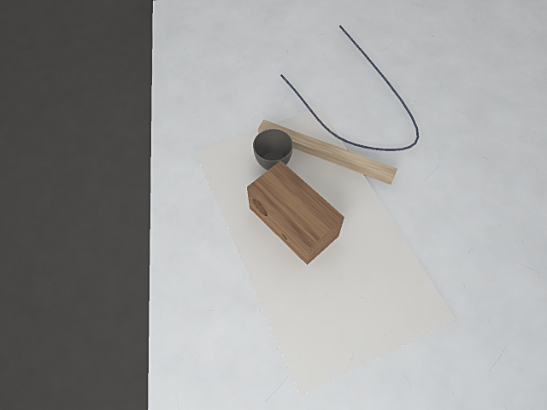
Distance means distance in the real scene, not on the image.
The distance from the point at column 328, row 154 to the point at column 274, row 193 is 14.6 cm.
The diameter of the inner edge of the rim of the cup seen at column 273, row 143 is 6.2 cm.
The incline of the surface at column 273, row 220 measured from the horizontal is 90°.
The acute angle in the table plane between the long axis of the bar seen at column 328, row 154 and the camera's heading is 63°.
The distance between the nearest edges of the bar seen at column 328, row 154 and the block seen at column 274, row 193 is 7.5 cm.
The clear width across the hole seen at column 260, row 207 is 3.4 cm.
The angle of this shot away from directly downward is 28°.
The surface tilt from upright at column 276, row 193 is 90°.
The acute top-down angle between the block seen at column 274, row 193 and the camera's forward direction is 41°.
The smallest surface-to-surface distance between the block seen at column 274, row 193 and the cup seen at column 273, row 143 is 1.3 cm.
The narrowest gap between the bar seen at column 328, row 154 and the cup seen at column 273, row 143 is 1.1 cm.
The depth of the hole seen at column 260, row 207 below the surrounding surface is 0.9 cm.
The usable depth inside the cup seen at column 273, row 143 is 4.7 cm.
